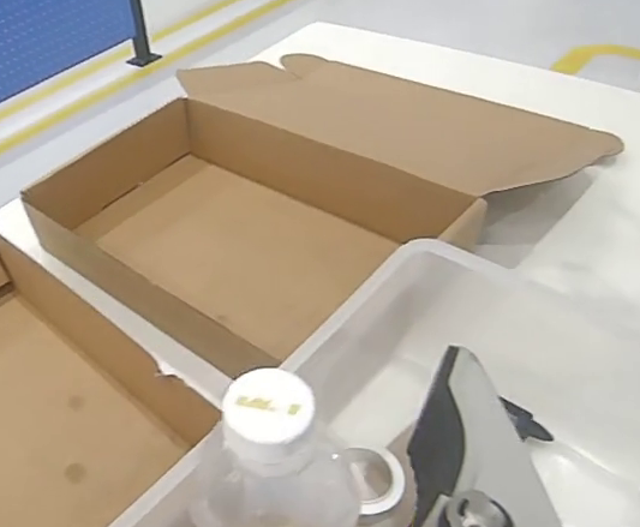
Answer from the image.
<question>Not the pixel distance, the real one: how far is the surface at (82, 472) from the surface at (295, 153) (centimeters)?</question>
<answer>It comes to 34 cm.</answer>
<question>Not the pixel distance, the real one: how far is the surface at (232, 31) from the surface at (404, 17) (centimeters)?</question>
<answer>It comes to 79 cm.</answer>
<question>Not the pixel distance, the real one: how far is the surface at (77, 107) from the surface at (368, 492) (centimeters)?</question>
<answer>It comes to 244 cm.</answer>
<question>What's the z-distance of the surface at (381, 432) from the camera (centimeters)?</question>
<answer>About 39 cm.</answer>
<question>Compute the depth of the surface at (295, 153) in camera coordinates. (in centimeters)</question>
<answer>Depth: 56 cm.</answer>
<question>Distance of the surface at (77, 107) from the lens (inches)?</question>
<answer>It's about 94 in away.</answer>
